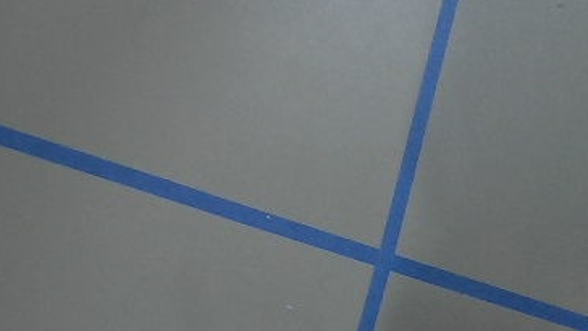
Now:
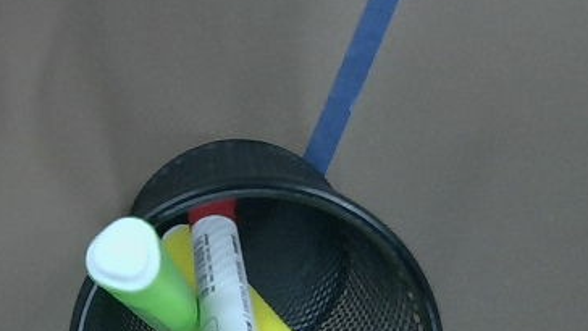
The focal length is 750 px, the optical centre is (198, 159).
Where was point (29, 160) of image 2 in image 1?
out of view
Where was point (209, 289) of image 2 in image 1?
out of view
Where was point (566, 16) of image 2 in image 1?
out of view
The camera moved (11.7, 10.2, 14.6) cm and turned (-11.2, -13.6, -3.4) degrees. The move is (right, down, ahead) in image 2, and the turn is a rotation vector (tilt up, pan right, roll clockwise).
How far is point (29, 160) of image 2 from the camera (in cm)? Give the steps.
Match in image 1: out of view, so can't triangulate
Depth by eye ~ 26.9 cm
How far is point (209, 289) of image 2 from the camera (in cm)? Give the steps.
Match in image 1: out of view, so can't triangulate
Depth by eye ~ 19.7 cm
